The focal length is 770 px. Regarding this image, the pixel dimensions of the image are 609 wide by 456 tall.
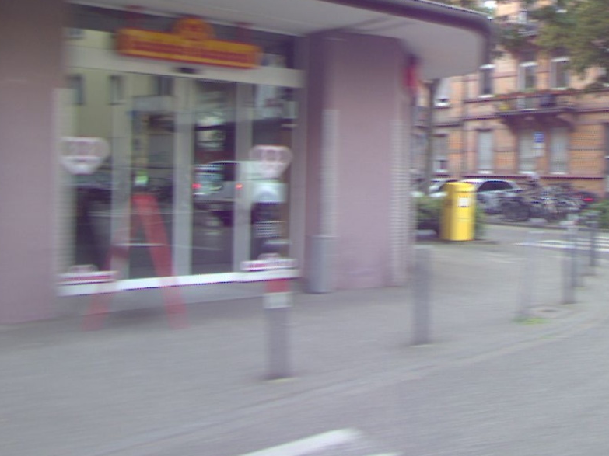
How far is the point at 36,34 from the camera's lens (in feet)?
23.2

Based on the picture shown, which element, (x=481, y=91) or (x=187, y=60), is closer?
(x=187, y=60)

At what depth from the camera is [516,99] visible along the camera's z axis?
35.3 meters

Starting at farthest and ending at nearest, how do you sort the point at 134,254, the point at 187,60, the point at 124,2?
the point at 134,254, the point at 187,60, the point at 124,2

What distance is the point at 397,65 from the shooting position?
9784 millimetres

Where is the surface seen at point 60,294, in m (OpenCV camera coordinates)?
(-2.33, 0.60, 7.95)

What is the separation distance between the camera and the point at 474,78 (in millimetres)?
37386

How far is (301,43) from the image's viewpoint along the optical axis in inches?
357

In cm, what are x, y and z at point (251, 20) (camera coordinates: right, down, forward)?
(-59, -231, 888)

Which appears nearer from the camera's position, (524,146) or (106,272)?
(106,272)

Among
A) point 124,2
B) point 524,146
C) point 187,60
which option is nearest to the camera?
point 124,2

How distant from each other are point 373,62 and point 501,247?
20.0 ft

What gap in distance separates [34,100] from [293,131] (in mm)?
3109

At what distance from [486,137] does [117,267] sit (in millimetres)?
29969

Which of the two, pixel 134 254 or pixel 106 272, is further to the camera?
pixel 134 254

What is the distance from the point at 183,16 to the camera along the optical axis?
8.34 m

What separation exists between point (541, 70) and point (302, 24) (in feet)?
89.9

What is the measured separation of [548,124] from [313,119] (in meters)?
27.2

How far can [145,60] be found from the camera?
8.32m

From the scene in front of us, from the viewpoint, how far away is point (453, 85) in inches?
1518

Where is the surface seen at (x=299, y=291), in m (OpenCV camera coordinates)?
(-0.03, 0.66, 8.60)

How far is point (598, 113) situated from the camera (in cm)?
3112

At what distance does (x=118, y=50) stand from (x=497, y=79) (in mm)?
30485
